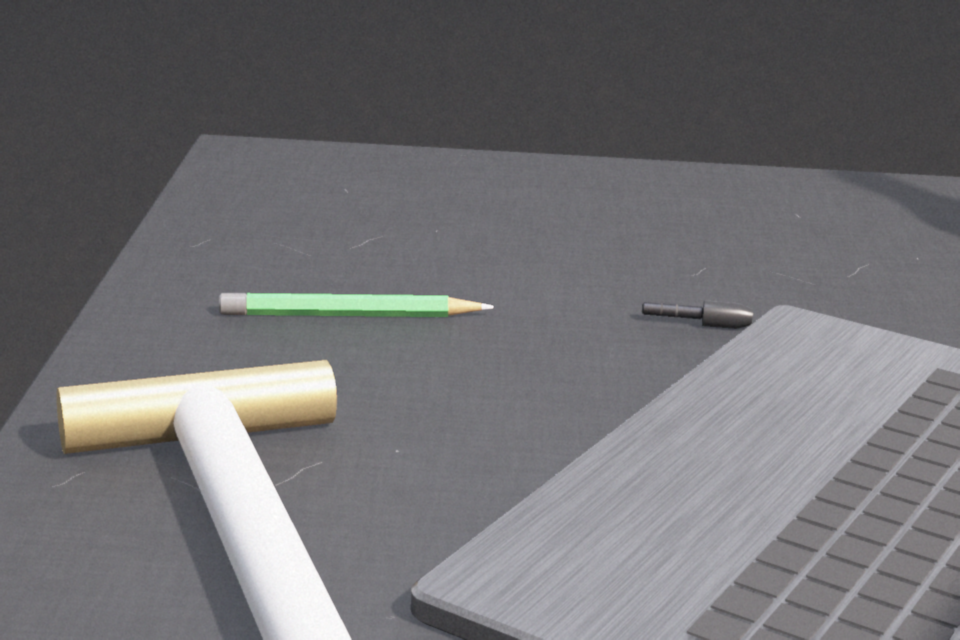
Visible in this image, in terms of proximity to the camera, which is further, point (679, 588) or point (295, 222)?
point (295, 222)

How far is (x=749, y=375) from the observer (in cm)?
74.0

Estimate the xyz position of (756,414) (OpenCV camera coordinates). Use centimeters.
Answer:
(11.7, 4.0, 70.3)

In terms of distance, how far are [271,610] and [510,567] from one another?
0.091 metres

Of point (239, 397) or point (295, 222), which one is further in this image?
point (295, 222)

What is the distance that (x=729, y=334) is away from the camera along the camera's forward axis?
81.3 centimetres

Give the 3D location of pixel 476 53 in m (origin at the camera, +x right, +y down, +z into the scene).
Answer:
(-0.009, -0.655, 4.092)

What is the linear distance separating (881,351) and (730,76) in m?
3.310

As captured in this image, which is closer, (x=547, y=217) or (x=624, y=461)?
(x=624, y=461)

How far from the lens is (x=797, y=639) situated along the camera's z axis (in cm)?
54.7

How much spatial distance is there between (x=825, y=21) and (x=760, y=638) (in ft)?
14.020

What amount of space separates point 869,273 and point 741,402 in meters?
0.220

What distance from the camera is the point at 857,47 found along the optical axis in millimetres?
4348

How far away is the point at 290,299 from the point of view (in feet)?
2.636

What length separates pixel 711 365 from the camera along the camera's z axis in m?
0.748

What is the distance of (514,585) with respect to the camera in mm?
569

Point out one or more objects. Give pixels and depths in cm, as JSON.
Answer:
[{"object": "plug", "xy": [707, 313], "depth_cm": 81.3}, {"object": "pencil", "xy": [344, 305], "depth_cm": 80.6}]

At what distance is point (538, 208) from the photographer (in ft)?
3.196
